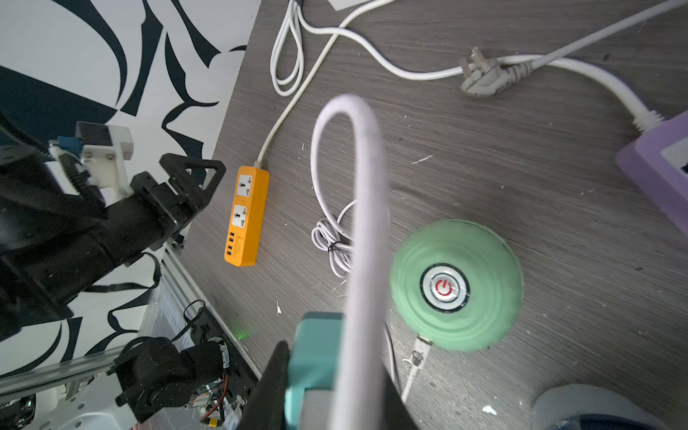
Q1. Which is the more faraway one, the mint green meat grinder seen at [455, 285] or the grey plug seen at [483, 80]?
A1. The grey plug

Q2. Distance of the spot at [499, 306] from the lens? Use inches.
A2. ~5.6 inches

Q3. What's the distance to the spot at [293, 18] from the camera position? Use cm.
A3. ~40.8 centimetres

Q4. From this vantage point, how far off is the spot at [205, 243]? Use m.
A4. ~0.519 metres

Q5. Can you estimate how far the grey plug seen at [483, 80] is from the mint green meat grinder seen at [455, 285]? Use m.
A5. ~0.193 metres

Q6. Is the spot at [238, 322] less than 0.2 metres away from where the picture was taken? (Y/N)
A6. N

